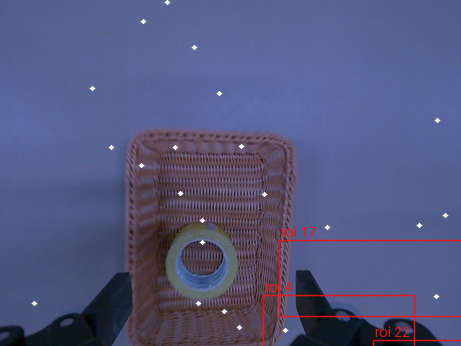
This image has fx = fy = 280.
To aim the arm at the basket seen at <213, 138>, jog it 1.4 centimeters to the left and 8.3 centimeters up.
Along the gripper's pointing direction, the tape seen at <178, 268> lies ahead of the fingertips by 26.0 centimeters.
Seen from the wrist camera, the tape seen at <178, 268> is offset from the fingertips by 7.0 centimeters to the left.
